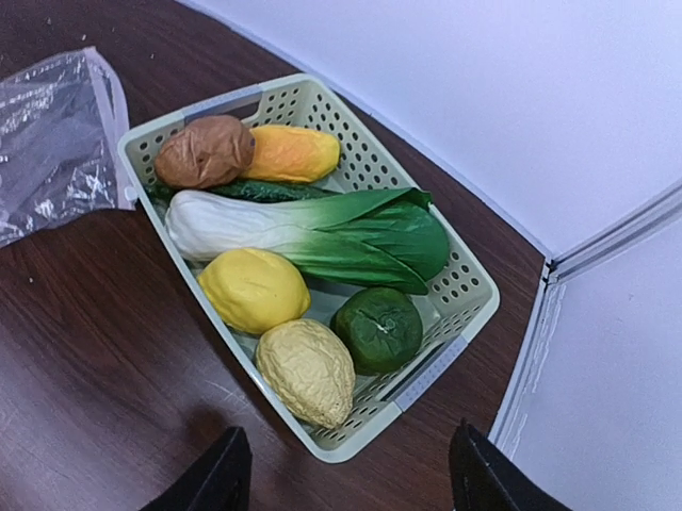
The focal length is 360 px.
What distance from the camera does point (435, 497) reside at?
0.28 m

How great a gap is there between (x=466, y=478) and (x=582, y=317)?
0.41 meters

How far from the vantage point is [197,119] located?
10.51 inches

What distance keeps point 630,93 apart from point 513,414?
15.17 inches

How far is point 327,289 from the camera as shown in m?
0.34

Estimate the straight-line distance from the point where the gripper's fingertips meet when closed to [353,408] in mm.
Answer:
191

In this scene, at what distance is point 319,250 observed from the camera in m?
0.28

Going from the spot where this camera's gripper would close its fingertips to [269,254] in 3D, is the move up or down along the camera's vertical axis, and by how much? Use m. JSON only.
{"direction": "up", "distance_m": 0.053}

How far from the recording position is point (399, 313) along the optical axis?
289 millimetres

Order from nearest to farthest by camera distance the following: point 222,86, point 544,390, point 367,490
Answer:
point 367,490 < point 544,390 < point 222,86

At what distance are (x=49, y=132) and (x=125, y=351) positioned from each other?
250mm

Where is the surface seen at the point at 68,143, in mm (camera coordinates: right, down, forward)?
(-283, -112, 281)

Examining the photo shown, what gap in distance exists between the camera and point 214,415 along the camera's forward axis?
25.9cm

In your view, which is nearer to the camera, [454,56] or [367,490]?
[367,490]

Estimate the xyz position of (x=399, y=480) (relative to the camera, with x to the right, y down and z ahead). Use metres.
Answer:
(0.048, 0.206, 0.281)

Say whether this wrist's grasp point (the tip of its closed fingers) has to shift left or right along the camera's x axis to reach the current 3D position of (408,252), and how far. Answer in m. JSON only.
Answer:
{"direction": "right", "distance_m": 0.050}

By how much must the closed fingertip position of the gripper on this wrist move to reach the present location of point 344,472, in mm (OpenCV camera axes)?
(-3, 133, 179)

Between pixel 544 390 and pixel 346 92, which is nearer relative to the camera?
pixel 544 390

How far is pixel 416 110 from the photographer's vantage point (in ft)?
1.50

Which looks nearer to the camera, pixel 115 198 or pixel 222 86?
pixel 115 198

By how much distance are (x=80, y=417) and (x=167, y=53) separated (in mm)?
451

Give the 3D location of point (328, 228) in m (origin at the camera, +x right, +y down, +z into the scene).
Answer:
(-0.014, -0.019, 0.281)

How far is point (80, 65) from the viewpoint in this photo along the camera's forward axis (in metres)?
0.31

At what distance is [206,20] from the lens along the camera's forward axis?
458mm

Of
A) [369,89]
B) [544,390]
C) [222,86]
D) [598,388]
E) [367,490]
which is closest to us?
[367,490]

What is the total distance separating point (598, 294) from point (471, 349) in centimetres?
19.9

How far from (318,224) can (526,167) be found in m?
0.31
